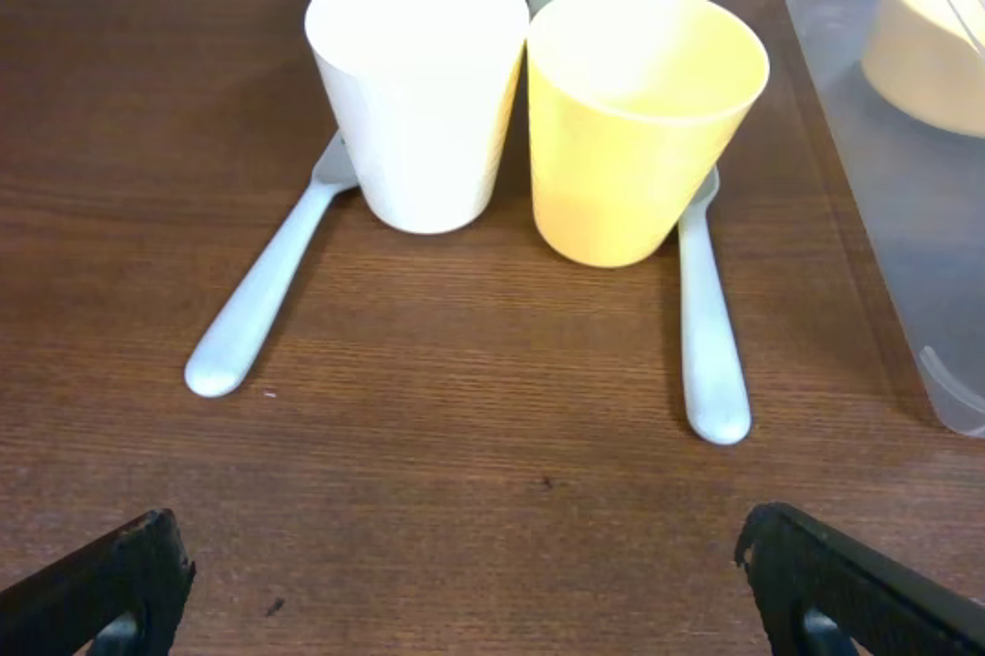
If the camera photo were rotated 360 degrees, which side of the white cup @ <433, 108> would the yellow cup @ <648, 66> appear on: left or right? Right.
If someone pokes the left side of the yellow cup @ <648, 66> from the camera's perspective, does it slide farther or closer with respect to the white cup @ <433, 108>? Farther.
